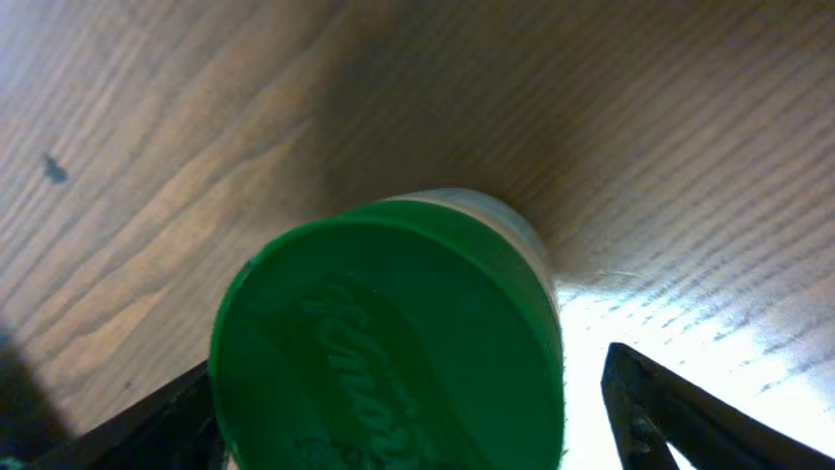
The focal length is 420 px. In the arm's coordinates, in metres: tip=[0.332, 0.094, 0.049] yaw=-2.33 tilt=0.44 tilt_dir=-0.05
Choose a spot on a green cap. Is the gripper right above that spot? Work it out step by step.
Green cap: at (386, 358)
Where the gripper would land: (412, 388)
Offset right in the picture ≈ 0.001 m
Offset up in the picture ≈ 0.015 m
Picture right, in the arm's axes = (cos(yaw), sin(yaw)) = (cos(-2.33), sin(-2.33)) = (-0.688, -0.725)
Picture up, in the arm's axes = (-sin(yaw), cos(yaw)) = (0.725, -0.688)
Move = offset right * picture right + offset up * picture up = 0.001 * (-0.688, -0.725) + 0.015 * (0.725, -0.688) = (0.010, -0.011) m
Target = tip + move = (0.332, 0.094) + (0.010, -0.011) = (0.342, 0.083) m
Length of the move = sqrt(0.010^2 + (-0.011)^2) = 0.015 m
Lined up (within 0.02 m)? 0.015 < 0.02, so yes
